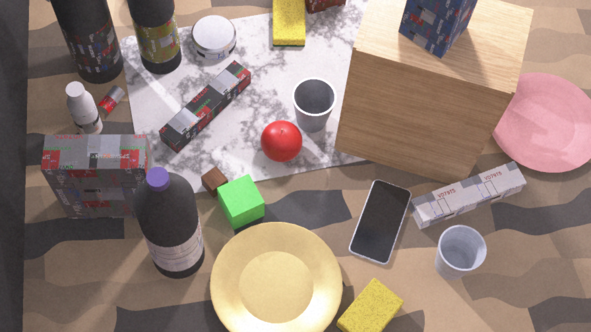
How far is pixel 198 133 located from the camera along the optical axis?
56.32 inches

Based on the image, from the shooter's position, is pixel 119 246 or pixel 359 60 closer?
pixel 359 60

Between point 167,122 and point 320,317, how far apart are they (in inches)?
17.11

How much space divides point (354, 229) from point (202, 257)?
0.869ft

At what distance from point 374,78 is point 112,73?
1.744ft

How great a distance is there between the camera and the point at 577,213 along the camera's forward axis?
1398 mm

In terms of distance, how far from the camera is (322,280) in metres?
1.31

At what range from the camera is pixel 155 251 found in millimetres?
1208

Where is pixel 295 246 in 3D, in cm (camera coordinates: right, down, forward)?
(-0.1, 13.6, 134.0)

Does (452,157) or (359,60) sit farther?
(452,157)

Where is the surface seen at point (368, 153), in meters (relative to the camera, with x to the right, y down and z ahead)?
(0.129, -0.023, 1.401)

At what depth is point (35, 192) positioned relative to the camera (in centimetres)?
137.3

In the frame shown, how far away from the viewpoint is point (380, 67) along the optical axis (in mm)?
1159

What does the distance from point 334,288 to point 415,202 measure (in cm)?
20.6

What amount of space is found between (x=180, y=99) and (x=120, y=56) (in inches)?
5.32

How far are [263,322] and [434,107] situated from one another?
44.0cm

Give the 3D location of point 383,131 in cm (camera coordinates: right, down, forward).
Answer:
(14.7, -5.8, 131.8)

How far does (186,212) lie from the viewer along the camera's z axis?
1112 mm

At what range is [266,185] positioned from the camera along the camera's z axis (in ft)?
4.58

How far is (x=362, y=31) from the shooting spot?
115.3 centimetres
